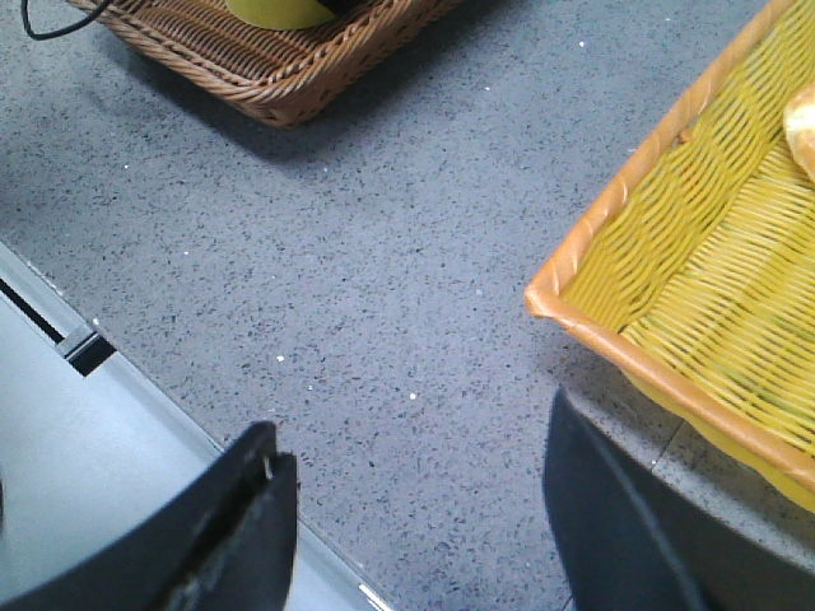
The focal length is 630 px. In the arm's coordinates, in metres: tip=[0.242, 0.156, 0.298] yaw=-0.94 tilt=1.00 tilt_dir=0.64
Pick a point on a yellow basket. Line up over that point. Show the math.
Yellow basket: pixel (683, 276)
Spot straight below the gripper: below the image
Gap right in the image: about 0.139 m
Gap up in the image: about 0.160 m
Image right, in the arm's axes = (cos(yaw), sin(yaw)) = (cos(-0.94), sin(-0.94)) = (0.590, -0.808)
Image up, in the arm's axes = (-sin(yaw), cos(yaw)) = (0.808, 0.590)
Move = gap right * image right + gap up * image up = 0.139 * (0.590, -0.808) + 0.160 * (0.808, 0.590) = (0.211, -0.018) m
Target = tip + move = (0.242, 0.156) + (0.211, -0.018) = (0.453, 0.138) m
Length of the move = sqrt(0.211^2 + (-0.018)^2) = 0.212 m
Already lined up (within 0.02 m)? 0.212 >= 0.02, so no
